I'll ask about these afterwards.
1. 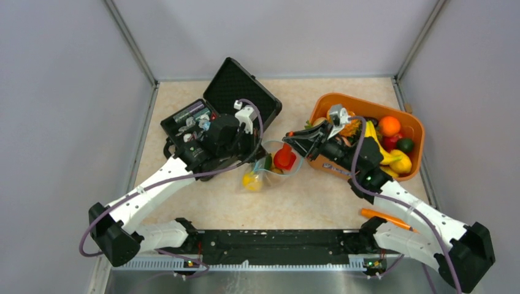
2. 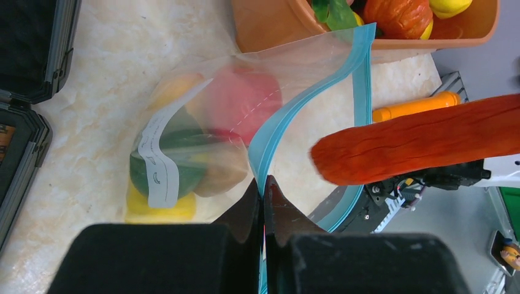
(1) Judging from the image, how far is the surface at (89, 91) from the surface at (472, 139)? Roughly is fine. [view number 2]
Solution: About 34 centimeters.
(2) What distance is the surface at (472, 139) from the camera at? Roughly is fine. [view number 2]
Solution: About 10 centimeters.
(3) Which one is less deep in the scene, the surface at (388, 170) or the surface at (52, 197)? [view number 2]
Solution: The surface at (388, 170).
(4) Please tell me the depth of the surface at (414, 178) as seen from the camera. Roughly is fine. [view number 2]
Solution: About 48 centimeters.
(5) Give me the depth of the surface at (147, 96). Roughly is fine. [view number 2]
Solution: About 32 centimeters.
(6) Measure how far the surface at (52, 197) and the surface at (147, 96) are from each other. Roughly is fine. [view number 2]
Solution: About 15 centimeters.
